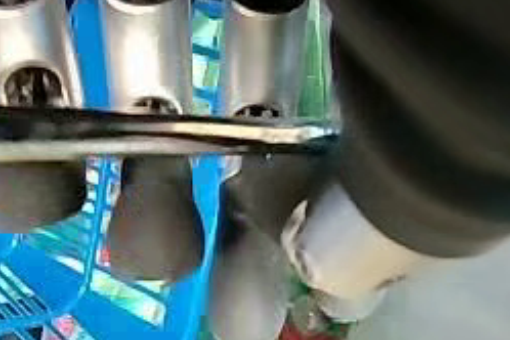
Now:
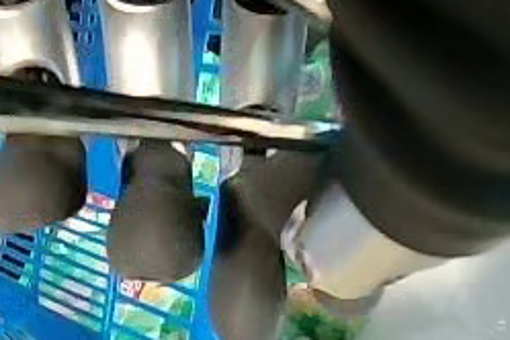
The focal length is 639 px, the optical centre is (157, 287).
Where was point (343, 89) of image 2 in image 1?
on the gripper
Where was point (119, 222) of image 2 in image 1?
on the gripper
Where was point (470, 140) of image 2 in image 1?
on the gripper
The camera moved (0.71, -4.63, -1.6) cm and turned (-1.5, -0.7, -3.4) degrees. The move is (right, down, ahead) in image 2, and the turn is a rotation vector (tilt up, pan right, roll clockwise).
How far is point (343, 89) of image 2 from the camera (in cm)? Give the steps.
Match in image 1: it moves with the camera, so can't triangulate
Depth ≈ 7.7 cm
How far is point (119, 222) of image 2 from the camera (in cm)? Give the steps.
Match in image 1: it moves with the camera, so can't triangulate
Depth ≈ 13.7 cm
